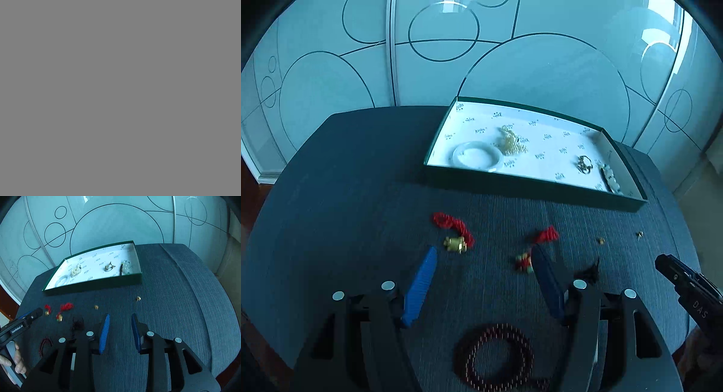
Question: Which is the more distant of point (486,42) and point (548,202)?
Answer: Looking at point (486,42) and point (548,202), the one further back is point (486,42).

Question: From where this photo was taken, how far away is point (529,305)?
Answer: From the lens, point (529,305) is about 14.8 cm away.

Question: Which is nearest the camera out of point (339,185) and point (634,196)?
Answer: Weighing point (339,185) against point (634,196) for camera distance, the nearer is point (339,185).

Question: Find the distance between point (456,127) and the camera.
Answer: From the viewpoint of this photo, point (456,127) is 30.0 cm away.

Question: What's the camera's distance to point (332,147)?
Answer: The depth of point (332,147) is 25.0 cm.

